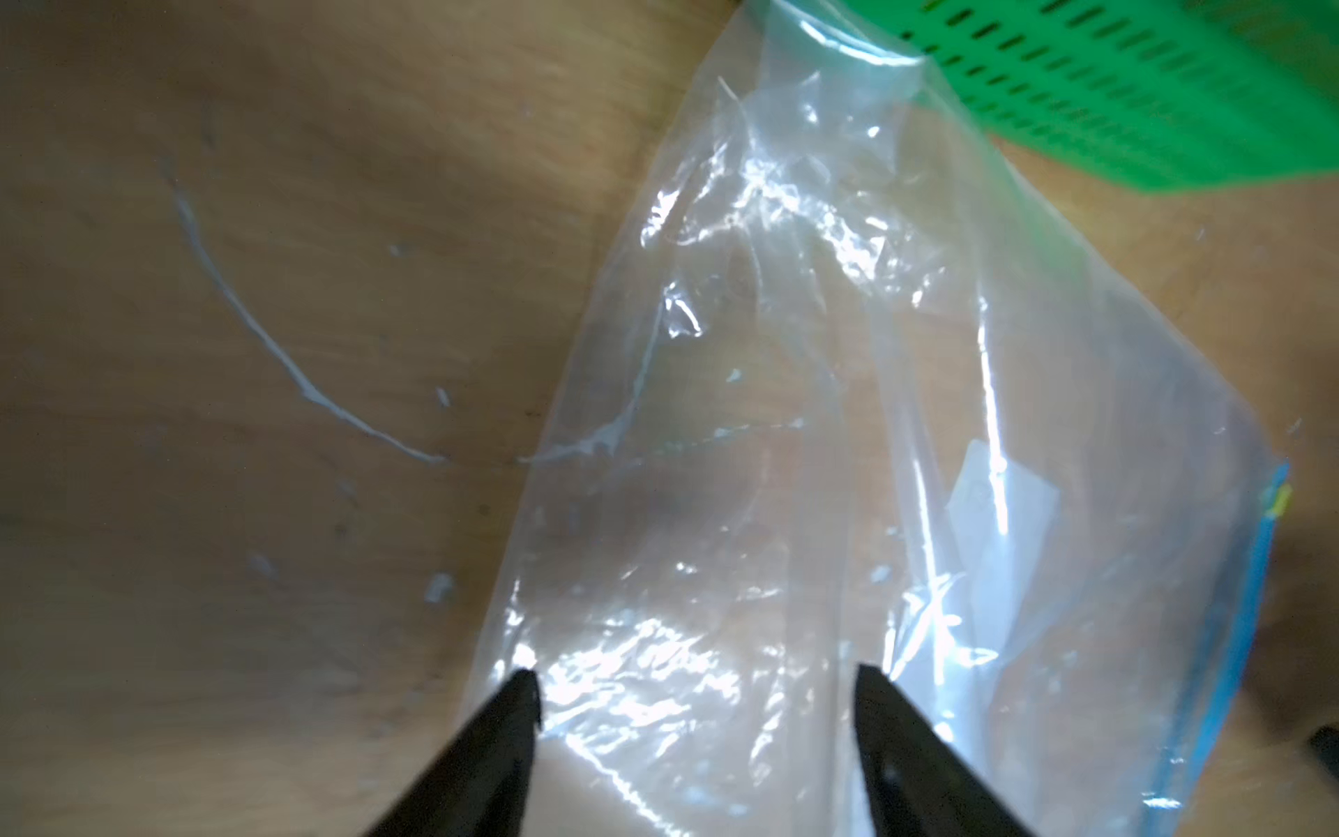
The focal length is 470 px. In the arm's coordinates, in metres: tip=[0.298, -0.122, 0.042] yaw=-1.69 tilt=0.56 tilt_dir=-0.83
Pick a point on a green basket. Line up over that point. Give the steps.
Green basket: pixel (1169, 94)
Where the gripper would land: (640, 617)
Error right in the picture: about 0.131 m
Error up in the picture: about 0.129 m
Picture right, in the arm's axes = (cos(yaw), sin(yaw)) = (cos(-1.69), sin(-1.69)) = (-0.119, -0.993)
Picture up, in the arm's axes = (-sin(yaw), cos(yaw)) = (0.993, -0.119)
Move = error right * picture right + error up * picture up = 0.131 * (-0.119, -0.993) + 0.129 * (0.993, -0.119) = (0.113, -0.145) m
New position = tip + move = (0.298, -0.122) + (0.113, -0.145) = (0.411, -0.267) m
Distance to move = sqrt(0.113^2 + (-0.145)^2) = 0.184 m
Lined up before moving (within 0.02 m)? 0.184 >= 0.02, so no
